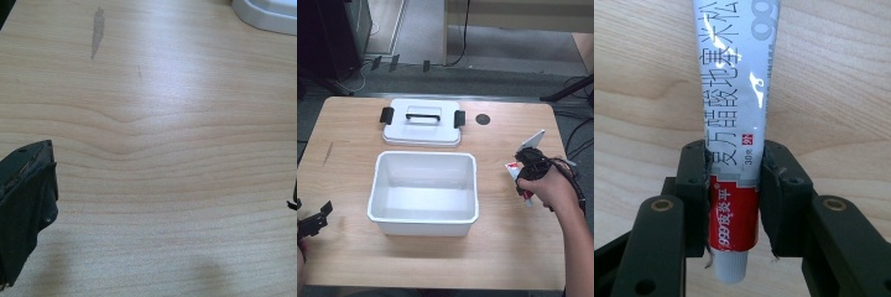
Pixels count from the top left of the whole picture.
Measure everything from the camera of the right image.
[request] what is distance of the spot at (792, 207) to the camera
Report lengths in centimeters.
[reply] Approximately 7.8 cm.
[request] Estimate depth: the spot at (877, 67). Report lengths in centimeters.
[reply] About 13.8 cm.
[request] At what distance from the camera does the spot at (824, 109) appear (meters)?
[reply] About 0.141 m from the camera.
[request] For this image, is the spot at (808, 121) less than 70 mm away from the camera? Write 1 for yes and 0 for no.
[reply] 0
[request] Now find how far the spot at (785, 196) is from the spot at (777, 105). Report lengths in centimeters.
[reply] It's about 7.1 cm.
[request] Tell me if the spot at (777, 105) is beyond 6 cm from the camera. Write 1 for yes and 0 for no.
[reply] 1
